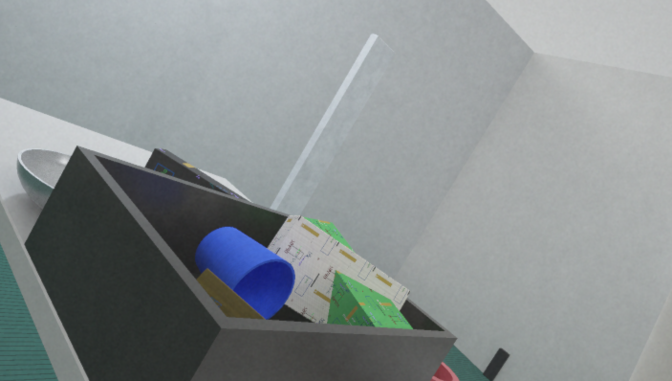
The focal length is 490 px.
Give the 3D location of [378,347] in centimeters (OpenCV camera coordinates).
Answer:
(4.2, 15.6, 48.8)

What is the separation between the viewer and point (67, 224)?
47.8 cm

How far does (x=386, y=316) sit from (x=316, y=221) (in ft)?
0.576

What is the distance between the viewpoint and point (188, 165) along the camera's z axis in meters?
0.858

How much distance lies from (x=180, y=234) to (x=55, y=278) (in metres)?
0.179

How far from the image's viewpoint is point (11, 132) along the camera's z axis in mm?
801

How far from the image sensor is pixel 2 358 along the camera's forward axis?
4.360ft

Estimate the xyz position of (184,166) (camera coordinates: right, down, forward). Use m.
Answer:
(-0.255, -0.041, 0.836)

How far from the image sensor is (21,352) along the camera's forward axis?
1.383 meters

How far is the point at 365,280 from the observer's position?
61.9 centimetres

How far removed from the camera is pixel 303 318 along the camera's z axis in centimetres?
73.9

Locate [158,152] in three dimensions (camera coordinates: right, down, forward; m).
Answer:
(-0.300, -0.064, 0.837)

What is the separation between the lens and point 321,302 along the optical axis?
1.972 ft

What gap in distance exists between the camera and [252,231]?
0.712m
